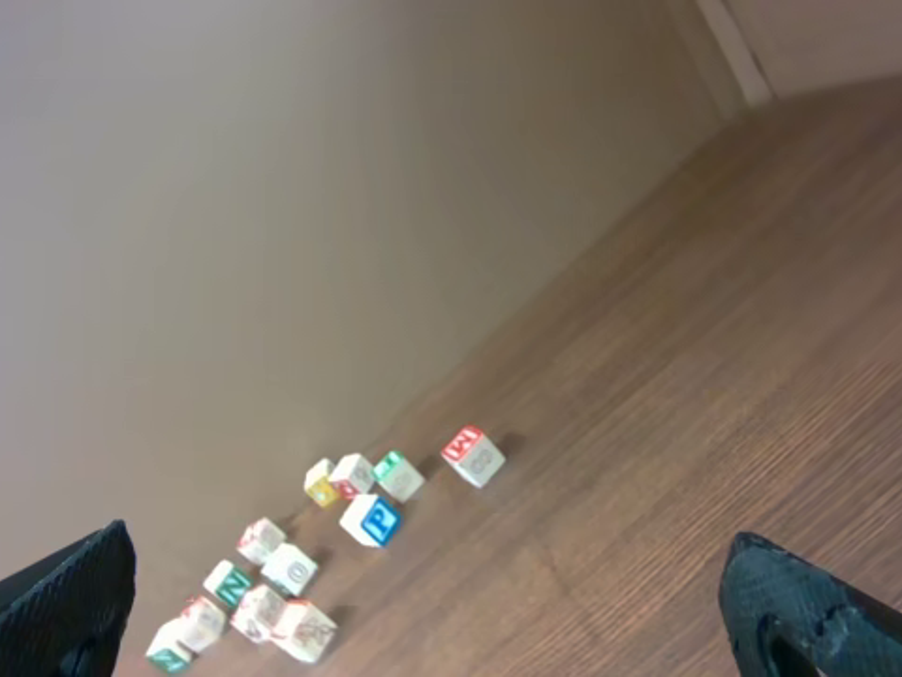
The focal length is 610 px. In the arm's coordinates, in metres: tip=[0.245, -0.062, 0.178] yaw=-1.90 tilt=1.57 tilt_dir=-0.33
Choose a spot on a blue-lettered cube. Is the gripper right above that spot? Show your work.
Blue-lettered cube: pixel (369, 519)
Spot straight below the gripper: below the image
Gap right in the image ≈ -0.204 m
Gap up in the image ≈ 0.311 m
Image right, in the arm's axes = (cos(yaw), sin(yaw)) = (cos(-1.90), sin(-1.90)) = (-0.323, -0.946)
Image up, in the arm's axes = (-sin(yaw), cos(yaw)) = (0.946, -0.323)
Move = gap right × image right + gap up × image up = -0.204 × (-0.323, -0.946) + 0.311 × (0.946, -0.323) = (0.360, 0.093) m
Goal = tip + move = (0.245, -0.062) + (0.360, 0.093) = (0.605, 0.031) m
Length of the move = √(0.360² + 0.093²) = 0.372 m
Lined up (within 0.02 m)? 0.372 ≥ 0.02, so no
